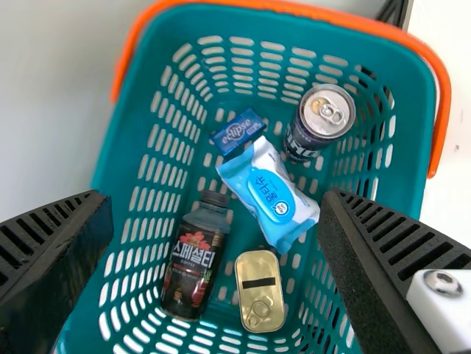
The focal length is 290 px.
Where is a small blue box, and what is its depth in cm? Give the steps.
Position in the image: (238, 132)
Endpoints: (217, 149), (261, 118)
Size in the image = sqrt((261 - 217)^2 + (149 - 118)^2) = 54 px
True size ≈ 7.6 cm
Distance from the camera = focal length * true size / size in the image = 290 * 7.6 / 54 = 40.8 cm
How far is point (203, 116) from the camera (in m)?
0.417
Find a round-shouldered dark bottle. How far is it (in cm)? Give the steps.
Position in the image: (195, 258)
Endpoints: (176, 317), (215, 192)
Size in the image = sqrt((215 - 176)^2 + (317 - 192)^2) = 131 px
True size ≈ 16.1 cm
Distance from the camera = focal length * true size / size in the image = 290 * 16.1 / 131 = 35.6 cm
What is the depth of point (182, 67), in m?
0.321
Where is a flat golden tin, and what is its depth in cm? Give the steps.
Position in the image: (260, 291)
Endpoints: (254, 251), (264, 332)
Size in the image = sqrt((264 - 254)^2 + (332 - 251)^2) = 82 px
True size ≈ 10.1 cm
Distance from the camera = focal length * true size / size in the image = 290 * 10.1 / 82 = 35.7 cm
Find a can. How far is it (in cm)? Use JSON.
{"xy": [319, 122], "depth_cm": 28.1}
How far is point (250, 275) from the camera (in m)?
0.367
